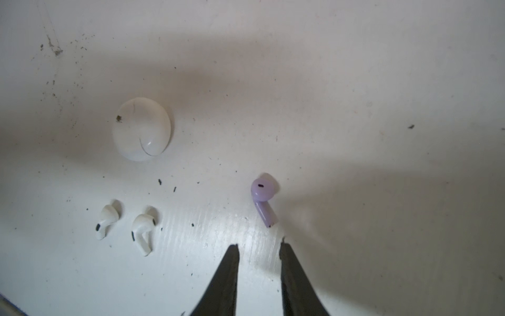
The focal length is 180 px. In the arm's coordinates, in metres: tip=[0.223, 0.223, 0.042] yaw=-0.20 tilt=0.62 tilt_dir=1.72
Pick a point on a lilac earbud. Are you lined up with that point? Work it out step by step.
Lilac earbud: pixel (262, 188)
Going straight down, the gripper lands at: (268, 233)
Offset right in the picture ≈ -0.004 m
Offset up in the picture ≈ 0.031 m
Picture right, in the arm's axes = (cos(yaw), sin(yaw)) = (cos(-0.20), sin(-0.20)) = (0.980, -0.199)
Picture up, in the arm's axes = (-sin(yaw), cos(yaw)) = (0.199, 0.980)
Move = offset right × picture right + offset up × picture up = -0.004 × (0.980, -0.199) + 0.031 × (0.199, 0.980) = (0.002, 0.031) m
Target = tip + move = (0.223, 0.223) + (0.002, 0.031) = (0.225, 0.254) m
Distance to move = √(0.002² + 0.031²) = 0.031 m
Lined up (within 0.02 m)? 0.031 ≥ 0.02, so no
